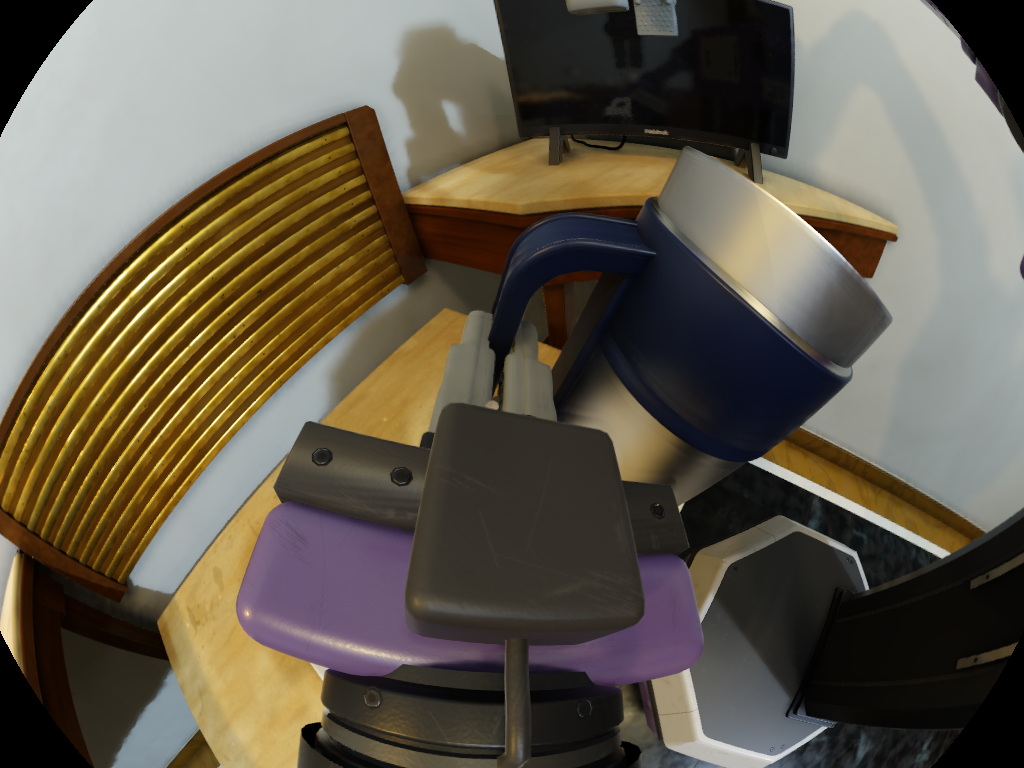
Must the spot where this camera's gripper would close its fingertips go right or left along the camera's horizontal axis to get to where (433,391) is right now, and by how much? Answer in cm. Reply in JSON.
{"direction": "left", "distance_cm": 10.9}

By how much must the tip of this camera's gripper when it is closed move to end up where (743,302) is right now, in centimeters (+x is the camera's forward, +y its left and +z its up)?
(-8.2, -6.9, 0.2)

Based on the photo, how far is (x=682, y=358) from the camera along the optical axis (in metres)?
0.095

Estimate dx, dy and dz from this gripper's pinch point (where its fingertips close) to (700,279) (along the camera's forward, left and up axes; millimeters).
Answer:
(-74, -60, 9)

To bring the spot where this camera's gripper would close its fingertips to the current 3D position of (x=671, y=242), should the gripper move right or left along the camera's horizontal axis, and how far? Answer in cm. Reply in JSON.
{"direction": "right", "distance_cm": 5.5}

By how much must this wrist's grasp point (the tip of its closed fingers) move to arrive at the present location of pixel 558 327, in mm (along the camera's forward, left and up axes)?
(388, -82, 71)

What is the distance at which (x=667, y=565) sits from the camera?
64 millimetres

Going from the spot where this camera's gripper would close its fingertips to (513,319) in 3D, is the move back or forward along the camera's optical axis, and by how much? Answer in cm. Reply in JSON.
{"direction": "back", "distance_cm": 3.6}

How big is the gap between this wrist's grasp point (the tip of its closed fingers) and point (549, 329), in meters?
0.417

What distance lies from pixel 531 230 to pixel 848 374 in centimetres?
12.7

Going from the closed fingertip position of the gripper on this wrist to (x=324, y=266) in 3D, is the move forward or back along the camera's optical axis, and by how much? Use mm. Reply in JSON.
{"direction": "forward", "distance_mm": 282}

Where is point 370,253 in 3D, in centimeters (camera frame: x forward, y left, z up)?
(49.3, 22.8, 21.1)

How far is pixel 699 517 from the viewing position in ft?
2.368

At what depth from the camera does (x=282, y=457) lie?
1.649 feet

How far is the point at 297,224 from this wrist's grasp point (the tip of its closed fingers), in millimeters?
416

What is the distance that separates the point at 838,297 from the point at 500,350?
117 mm

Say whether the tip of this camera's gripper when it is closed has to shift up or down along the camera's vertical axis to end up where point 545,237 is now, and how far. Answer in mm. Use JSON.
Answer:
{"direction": "up", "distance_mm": 29}

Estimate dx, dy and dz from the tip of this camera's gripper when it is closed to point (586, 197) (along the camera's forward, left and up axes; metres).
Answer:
(0.198, -0.095, 0.199)

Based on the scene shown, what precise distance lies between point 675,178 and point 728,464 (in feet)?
0.354

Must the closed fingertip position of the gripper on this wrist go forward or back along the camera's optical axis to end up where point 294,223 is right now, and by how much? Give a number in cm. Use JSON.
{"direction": "forward", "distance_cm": 21.3}
